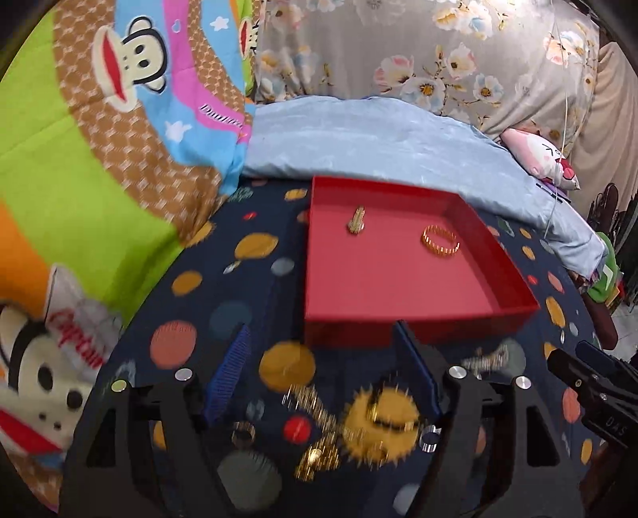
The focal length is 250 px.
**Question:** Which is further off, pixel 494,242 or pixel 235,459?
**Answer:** pixel 494,242

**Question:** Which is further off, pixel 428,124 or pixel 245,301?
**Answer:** pixel 428,124

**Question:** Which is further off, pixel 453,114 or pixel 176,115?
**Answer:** pixel 453,114

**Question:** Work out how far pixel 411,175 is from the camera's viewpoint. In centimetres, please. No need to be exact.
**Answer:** 42 cm

